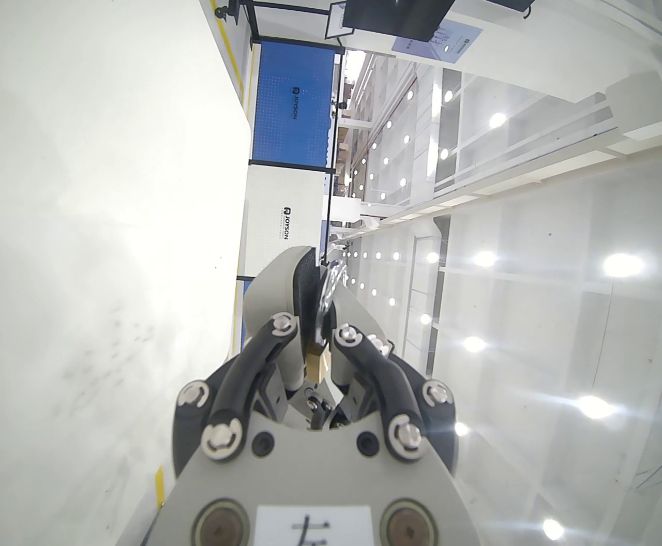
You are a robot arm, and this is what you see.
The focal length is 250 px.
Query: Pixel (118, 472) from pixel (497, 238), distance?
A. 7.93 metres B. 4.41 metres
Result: A
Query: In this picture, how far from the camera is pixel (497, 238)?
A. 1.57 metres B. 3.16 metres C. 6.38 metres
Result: C
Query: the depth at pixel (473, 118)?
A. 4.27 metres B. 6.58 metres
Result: B
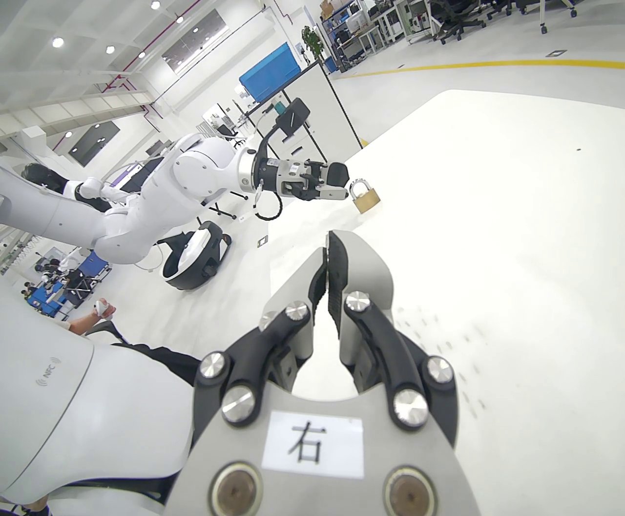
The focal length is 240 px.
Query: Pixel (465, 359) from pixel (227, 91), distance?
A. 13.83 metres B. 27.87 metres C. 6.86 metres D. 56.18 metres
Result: C
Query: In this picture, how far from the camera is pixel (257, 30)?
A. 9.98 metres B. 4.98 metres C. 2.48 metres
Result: B
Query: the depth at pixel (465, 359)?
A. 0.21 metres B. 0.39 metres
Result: A
